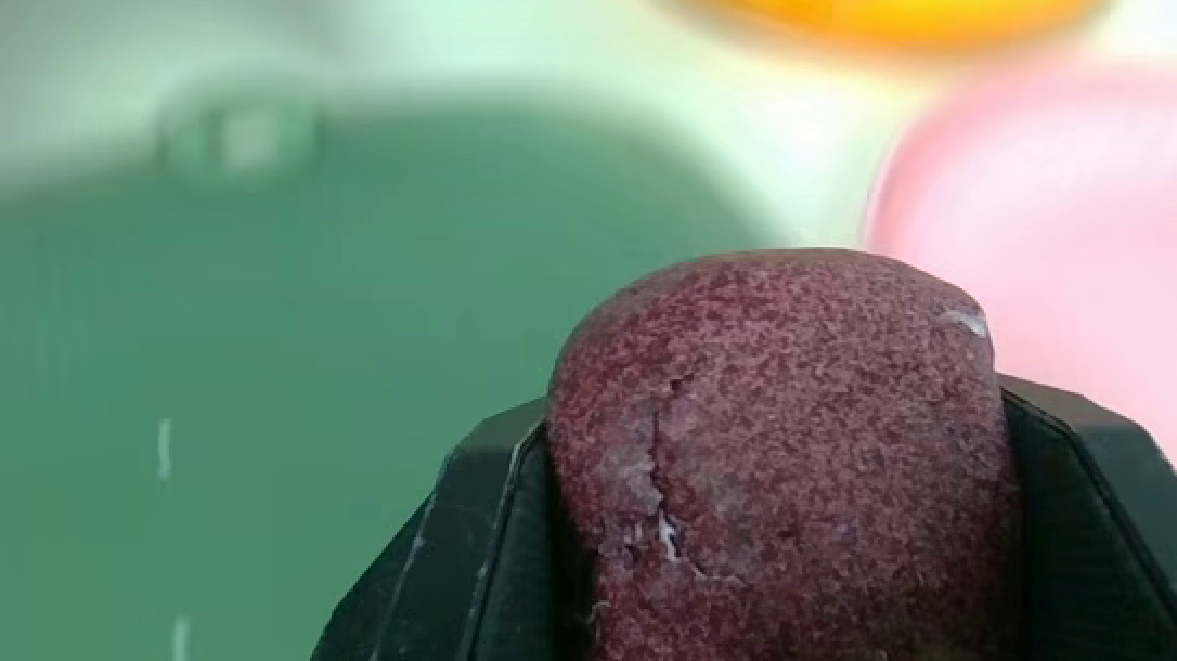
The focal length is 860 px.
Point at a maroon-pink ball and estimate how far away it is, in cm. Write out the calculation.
Location: (777, 425)
Endpoints: (572, 529), (1017, 488)
Span in the image = sqrt((1017 - 572)^2 + (529 - 488)^2) = 447 px
Actual span ≈ 4.1 cm
Distance = focal length * actual span / span in the image = 860 * 4.1 / 447 = 7.9 cm
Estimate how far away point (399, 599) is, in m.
0.06
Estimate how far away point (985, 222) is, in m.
0.22
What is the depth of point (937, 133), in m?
0.23
